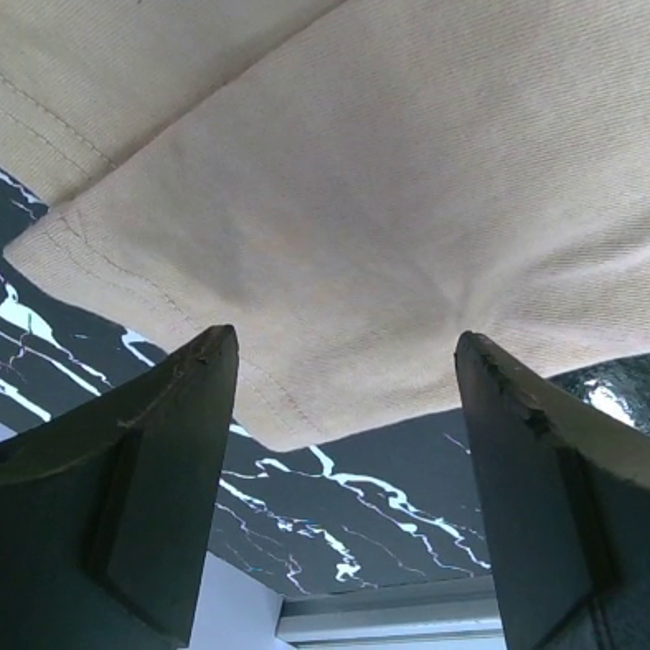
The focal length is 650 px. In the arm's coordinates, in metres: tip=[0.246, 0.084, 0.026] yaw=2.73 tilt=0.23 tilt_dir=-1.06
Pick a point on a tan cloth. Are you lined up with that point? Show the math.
Tan cloth: at (581, 139)
Spot straight below the gripper: (357, 306)
Offset right in the image ≈ 0.042 m
Offset up in the image ≈ 0.051 m
Image right, in the arm's axes = (cos(yaw), sin(yaw)) = (cos(2.73), sin(2.73)) = (-0.916, 0.400)
Image up, in the arm's axes = (-sin(yaw), cos(yaw)) = (-0.400, -0.916)
Move = offset right × image right + offset up × image up = 0.042 × (-0.916, 0.400) + 0.051 × (-0.400, -0.916) = (-0.059, -0.030) m
Goal = tip + move = (0.246, 0.084) + (-0.059, -0.030) = (0.187, 0.054) m
Distance to move = √((-0.059)² + (-0.030)²) = 0.066 m
Lined up (within 0.02 m)? 0.066 ≥ 0.02, so no
